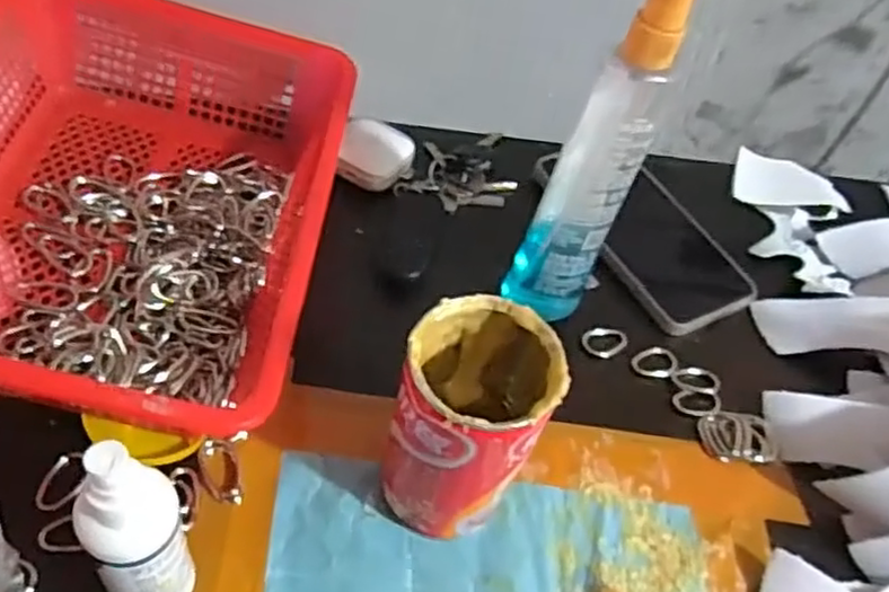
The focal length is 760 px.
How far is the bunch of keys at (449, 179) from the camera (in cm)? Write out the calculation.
Endpoints: (397, 193), (515, 180)
Real size ≈ 8.4 cm
Size in pixels = √((515 − 397)² + (193 − 180)²) = 119 px
Distance from the camera = focal length × real size / size in pixels = 760 × 8.4 / 119 = 53.6 cm
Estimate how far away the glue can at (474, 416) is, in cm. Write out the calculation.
Endpoints: (528, 307), (399, 521)
Real size ≈ 11.7 cm
Size in pixels = √((528 − 399)² + (521 − 307)²) = 250 px
Distance from the camera = focal length × real size / size in pixels = 760 × 11.7 / 250 = 35.6 cm
